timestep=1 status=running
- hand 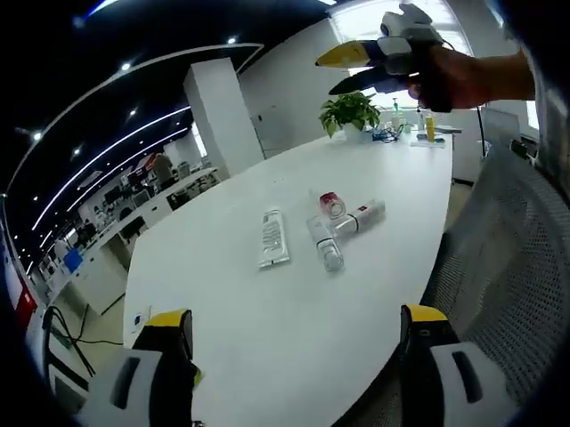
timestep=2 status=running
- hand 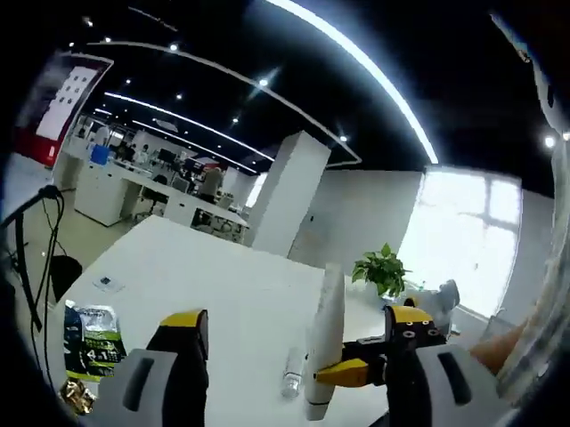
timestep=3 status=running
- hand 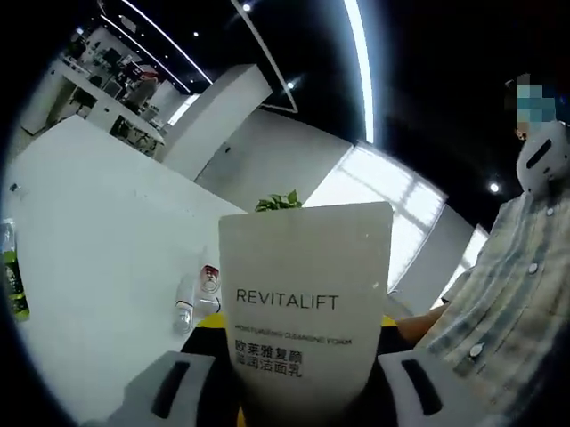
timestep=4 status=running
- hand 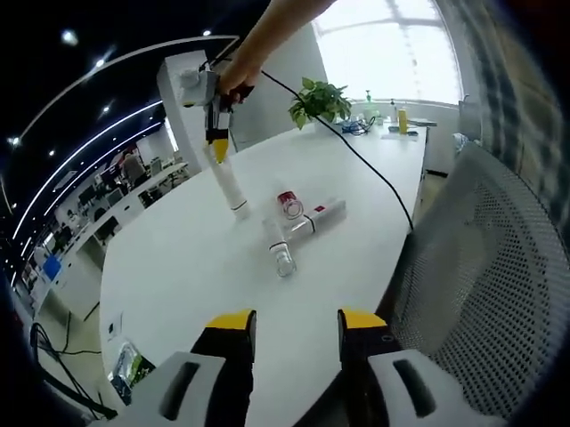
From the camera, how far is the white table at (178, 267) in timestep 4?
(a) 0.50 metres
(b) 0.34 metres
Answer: b
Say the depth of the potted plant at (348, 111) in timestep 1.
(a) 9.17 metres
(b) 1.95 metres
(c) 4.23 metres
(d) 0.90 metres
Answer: d
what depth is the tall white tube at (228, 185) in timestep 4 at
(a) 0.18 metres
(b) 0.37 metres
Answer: b
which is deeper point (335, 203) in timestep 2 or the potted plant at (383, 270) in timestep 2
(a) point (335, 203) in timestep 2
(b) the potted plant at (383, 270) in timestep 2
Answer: a
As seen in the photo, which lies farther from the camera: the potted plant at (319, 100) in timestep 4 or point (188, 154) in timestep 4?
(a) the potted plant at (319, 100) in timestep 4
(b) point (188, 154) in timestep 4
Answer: b
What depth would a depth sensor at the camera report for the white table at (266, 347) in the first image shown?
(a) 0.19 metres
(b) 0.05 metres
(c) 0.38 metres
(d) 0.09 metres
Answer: a
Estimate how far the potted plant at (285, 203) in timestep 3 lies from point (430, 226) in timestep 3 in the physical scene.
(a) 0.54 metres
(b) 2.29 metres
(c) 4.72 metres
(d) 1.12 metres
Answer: b
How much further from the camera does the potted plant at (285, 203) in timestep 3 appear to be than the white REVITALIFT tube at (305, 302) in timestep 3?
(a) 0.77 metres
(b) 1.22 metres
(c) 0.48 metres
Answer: b
